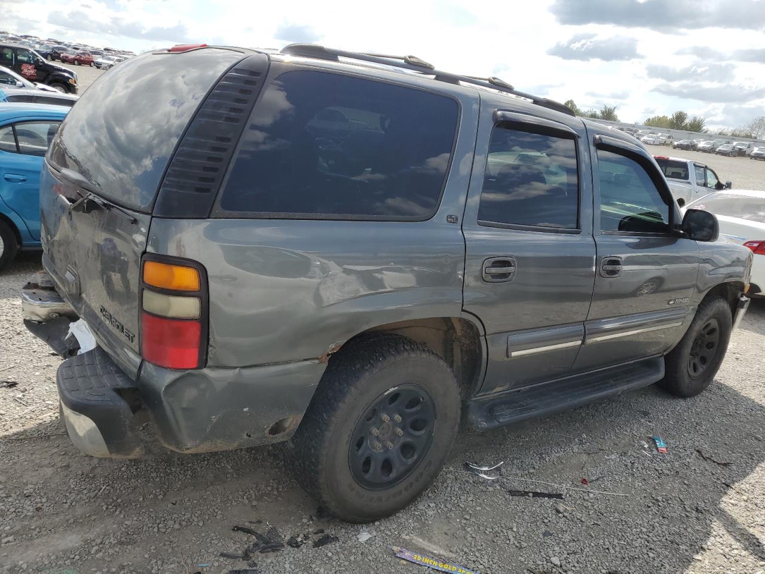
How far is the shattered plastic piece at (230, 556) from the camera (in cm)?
247.7
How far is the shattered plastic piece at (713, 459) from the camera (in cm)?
383.7
